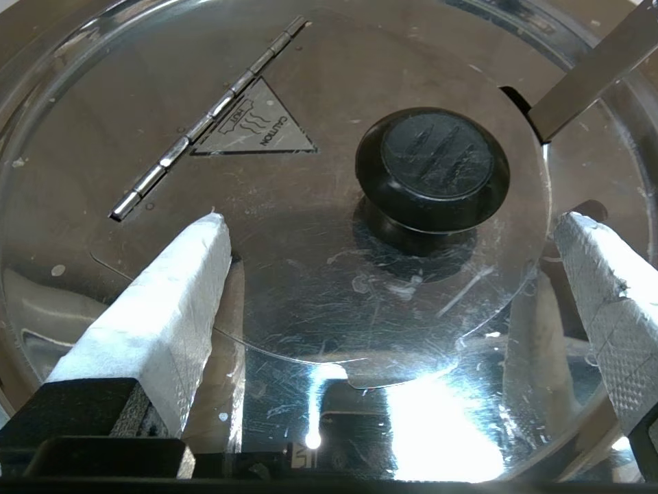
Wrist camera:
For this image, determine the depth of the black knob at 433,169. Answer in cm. Roughly 12.1 cm from the viewpoint.
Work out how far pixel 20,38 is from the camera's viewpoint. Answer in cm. About 18.1 cm.
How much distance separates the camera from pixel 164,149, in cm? Maybe 15.7 cm.
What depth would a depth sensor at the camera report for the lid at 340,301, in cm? 12.8 cm from the camera.
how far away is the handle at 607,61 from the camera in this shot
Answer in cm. Approximately 14.0 cm.
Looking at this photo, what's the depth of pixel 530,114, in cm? About 16.1 cm from the camera.
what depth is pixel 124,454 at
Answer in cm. About 6.5 cm.
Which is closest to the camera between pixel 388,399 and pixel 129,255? Pixel 388,399 is the nearer one.
